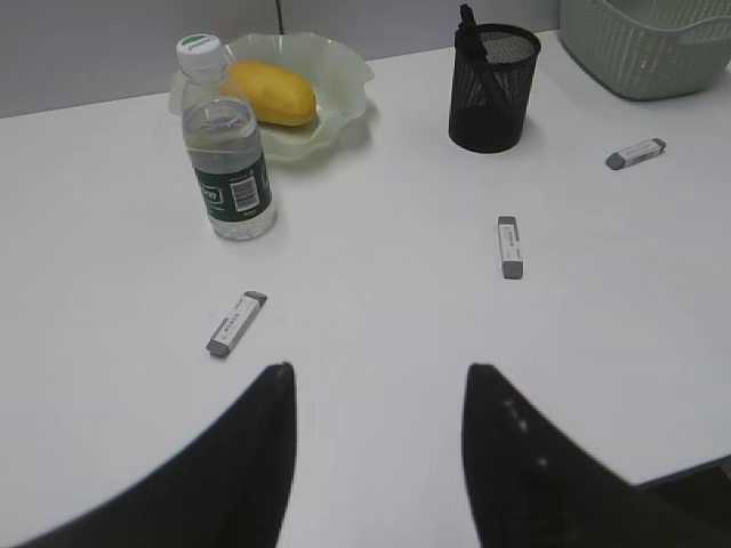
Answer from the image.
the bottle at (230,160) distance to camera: 44.3 cm
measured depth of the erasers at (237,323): 43.0 cm
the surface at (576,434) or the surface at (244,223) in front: The surface at (576,434)
